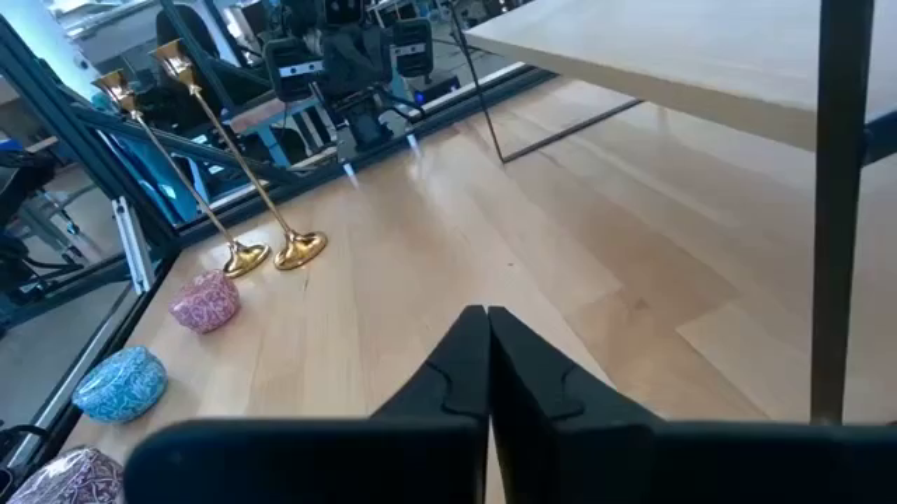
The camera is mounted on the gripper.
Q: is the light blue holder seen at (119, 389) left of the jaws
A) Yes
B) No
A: A
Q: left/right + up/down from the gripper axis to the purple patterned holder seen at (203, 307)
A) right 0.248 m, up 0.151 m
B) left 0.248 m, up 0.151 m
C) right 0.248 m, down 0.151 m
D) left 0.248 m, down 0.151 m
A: D
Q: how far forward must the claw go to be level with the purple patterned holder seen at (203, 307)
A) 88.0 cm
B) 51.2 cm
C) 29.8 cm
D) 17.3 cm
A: C
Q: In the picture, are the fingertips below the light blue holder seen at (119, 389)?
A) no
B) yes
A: A
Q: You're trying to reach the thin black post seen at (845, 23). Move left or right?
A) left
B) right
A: B
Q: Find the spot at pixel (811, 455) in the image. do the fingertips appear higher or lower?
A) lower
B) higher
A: B
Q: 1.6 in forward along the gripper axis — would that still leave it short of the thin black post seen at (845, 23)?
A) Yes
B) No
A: B
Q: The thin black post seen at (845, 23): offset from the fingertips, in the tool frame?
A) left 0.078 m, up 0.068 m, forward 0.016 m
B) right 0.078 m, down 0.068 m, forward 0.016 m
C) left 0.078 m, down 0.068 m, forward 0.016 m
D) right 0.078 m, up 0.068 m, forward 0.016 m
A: D
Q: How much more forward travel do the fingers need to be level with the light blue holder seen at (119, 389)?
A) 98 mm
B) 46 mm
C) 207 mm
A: C
